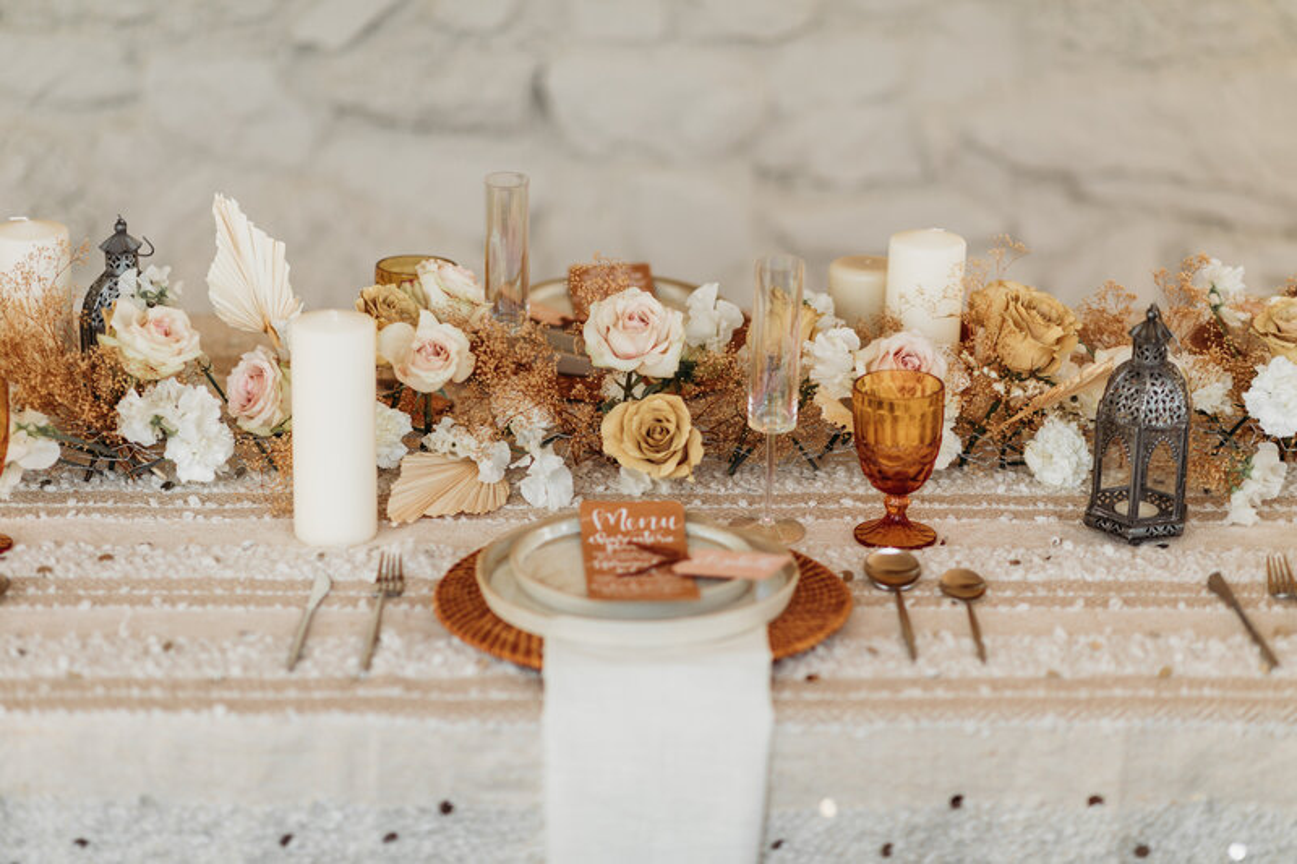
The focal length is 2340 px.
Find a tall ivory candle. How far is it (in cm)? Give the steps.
Position in the image: (334, 428)
Edge pixels: (333, 310), (336, 545)
Span in pixels = √((336 - 333)² + (545 - 310)²) = 235 px
Real span ≈ 20.4 cm
Distance = focal length × real span / span in pixels = 2340 × 20.4 / 235 = 203.1 cm
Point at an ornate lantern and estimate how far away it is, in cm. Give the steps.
Position in the image: (1138, 438)
Edge pixels: (1132, 542), (1155, 303)
Span in pixels = √((1155 - 1132)² + (542 - 303)²) = 240 px
Real span ≈ 21.0 cm
Distance = focal length × real span / span in pixels = 2340 × 21.0 / 240 = 204.8 cm
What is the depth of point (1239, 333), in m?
2.237
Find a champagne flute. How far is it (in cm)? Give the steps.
Position in the image: (774, 375)
Edge pixels: (770, 537), (777, 255)
Span in pixels = √((777 - 770)² + (537 - 255)²) = 282 px
Real span ≈ 24.5 cm
Distance = focal length × real span / span in pixels = 2340 × 24.5 / 282 = 203.3 cm
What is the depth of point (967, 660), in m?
1.840
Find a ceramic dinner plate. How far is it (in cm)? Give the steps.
Position in the image: (629, 629)
Edge pixels: (483, 597), (779, 613)
Span in pixels = √((779 - 483)² + (613 - 597)²) = 296 px
Real span ≈ 23.0 cm
Distance = focal length × real span / span in pixels = 2340 × 23.0 / 296 = 181.8 cm
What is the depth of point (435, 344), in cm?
214.1
